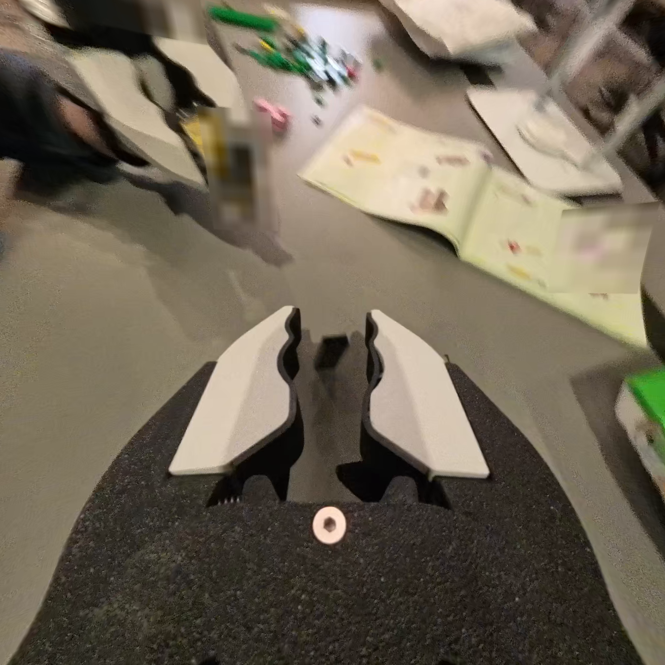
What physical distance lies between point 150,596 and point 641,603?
0.306 m

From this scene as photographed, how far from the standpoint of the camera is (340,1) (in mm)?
499

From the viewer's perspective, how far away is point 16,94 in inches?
7.77

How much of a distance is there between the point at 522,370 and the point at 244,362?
0.817 feet

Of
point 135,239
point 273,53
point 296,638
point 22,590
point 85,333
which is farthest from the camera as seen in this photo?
point 273,53

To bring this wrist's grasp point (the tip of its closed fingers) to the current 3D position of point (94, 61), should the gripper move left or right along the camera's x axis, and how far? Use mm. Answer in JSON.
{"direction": "left", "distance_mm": 127}

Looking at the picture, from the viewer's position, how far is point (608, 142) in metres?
0.357

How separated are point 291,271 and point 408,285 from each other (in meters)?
0.110

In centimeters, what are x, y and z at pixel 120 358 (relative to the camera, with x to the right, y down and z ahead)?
(-14.8, 1.8, 19.5)

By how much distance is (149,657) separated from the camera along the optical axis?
0.036 metres

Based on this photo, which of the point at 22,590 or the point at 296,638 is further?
the point at 22,590

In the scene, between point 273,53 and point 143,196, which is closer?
point 143,196

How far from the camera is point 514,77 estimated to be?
0.489m

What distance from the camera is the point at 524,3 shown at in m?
2.749

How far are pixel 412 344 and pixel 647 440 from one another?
213 millimetres

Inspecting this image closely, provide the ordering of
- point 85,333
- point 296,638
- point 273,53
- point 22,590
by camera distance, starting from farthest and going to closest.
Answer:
point 273,53 > point 85,333 > point 22,590 > point 296,638

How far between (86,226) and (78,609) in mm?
284

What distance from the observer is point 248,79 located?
0.356 meters

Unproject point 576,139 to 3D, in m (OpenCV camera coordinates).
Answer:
(0.368, -0.292, 0.422)

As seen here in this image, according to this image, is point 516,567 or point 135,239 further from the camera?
point 135,239

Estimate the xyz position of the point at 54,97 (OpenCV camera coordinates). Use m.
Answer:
(-0.196, -0.165, 0.197)

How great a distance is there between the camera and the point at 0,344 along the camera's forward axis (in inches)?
7.32

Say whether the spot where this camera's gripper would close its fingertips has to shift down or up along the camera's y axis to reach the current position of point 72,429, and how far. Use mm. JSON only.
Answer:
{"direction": "down", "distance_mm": 70}

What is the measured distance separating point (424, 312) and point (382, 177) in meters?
0.174

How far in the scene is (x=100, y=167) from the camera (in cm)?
26.4

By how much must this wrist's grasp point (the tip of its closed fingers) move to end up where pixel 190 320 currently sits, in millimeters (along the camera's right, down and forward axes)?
(-110, 0, 71)

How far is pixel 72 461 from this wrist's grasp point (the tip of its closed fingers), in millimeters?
180
